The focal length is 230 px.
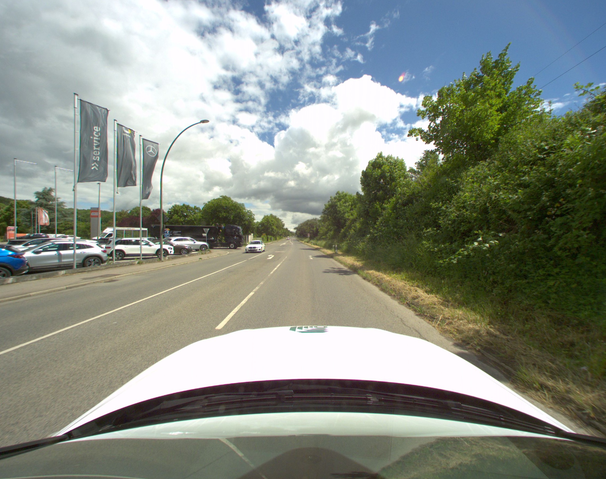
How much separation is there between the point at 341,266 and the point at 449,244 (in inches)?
253

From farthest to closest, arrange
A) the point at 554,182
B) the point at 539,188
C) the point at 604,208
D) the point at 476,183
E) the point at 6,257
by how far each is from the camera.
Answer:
the point at 6,257 → the point at 476,183 → the point at 539,188 → the point at 554,182 → the point at 604,208

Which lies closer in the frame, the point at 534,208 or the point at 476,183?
the point at 534,208

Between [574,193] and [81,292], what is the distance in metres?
12.3

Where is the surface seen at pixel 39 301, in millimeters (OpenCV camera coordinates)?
(-7127, 1657, 6382)

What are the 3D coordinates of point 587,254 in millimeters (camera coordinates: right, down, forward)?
(4634, 237, 3723)

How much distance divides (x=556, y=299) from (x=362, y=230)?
64.0 feet

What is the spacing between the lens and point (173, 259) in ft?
58.1

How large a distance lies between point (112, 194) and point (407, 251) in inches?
685

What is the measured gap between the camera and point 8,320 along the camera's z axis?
467cm

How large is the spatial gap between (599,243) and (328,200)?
33.7 m

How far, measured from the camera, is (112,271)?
458 inches

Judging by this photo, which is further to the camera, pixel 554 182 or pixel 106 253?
pixel 106 253

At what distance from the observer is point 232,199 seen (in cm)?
4574

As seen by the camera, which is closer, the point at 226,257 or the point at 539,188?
the point at 539,188

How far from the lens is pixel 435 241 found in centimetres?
909

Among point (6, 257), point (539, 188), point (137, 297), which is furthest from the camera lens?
point (6, 257)

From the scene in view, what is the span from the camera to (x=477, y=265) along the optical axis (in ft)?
19.4

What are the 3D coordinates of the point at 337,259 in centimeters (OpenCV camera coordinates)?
(252, 142, 1703)

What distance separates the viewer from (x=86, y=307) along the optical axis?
5.56m

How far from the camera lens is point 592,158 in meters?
3.45

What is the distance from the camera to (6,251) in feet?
31.6

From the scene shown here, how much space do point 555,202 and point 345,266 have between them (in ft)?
29.2
